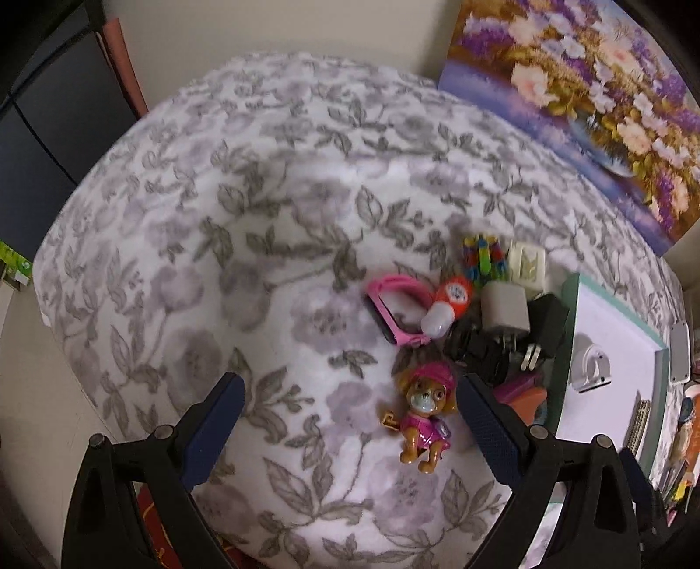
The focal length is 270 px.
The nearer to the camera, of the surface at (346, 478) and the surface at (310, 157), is the surface at (346, 478).
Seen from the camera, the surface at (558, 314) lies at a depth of 17.9 centimeters.
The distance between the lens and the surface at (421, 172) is 26.1 centimeters.
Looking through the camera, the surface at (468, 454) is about 17.9 centimeters away.
